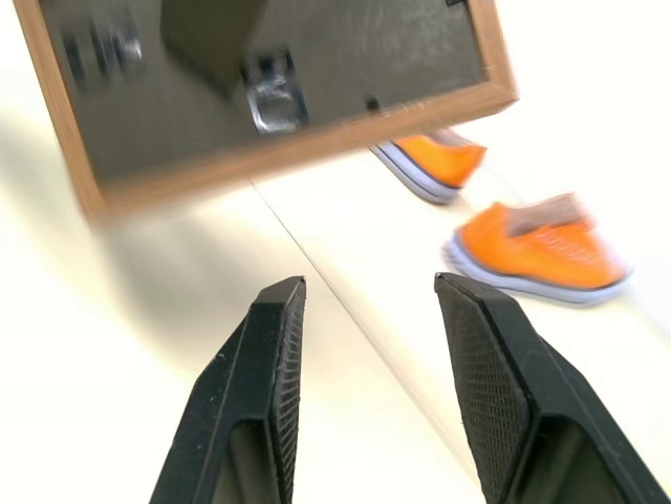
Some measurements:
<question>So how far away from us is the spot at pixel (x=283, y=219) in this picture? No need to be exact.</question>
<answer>34 centimeters.</answer>
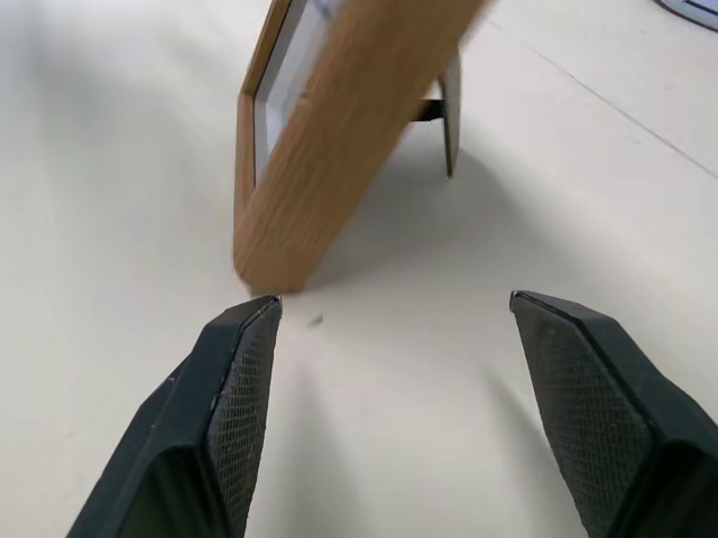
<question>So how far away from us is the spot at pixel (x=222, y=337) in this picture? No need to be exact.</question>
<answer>7 centimeters.</answer>
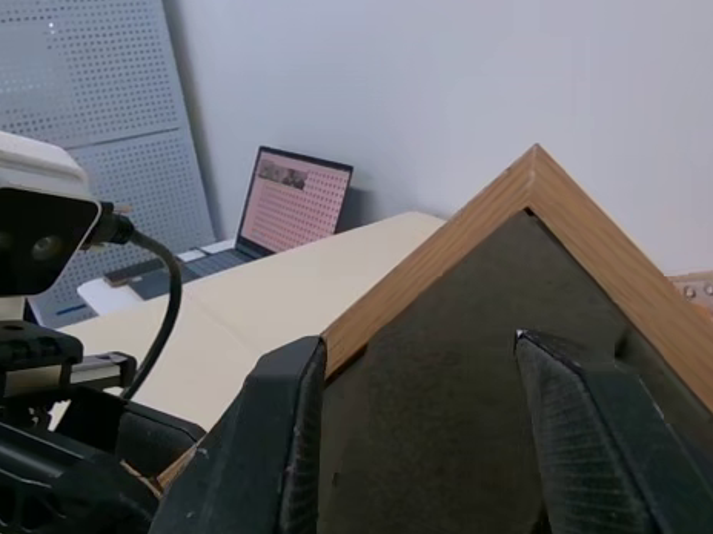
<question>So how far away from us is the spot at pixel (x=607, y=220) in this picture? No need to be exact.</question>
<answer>12 centimeters.</answer>
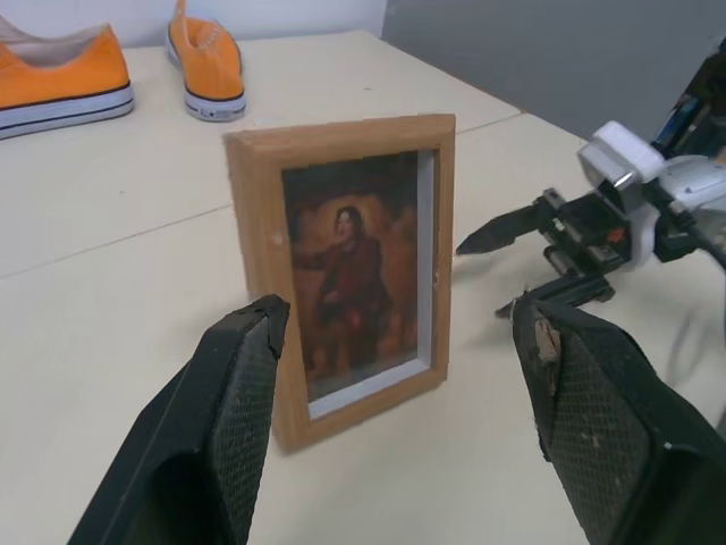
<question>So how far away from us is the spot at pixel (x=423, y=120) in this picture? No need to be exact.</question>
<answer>22 centimeters.</answer>
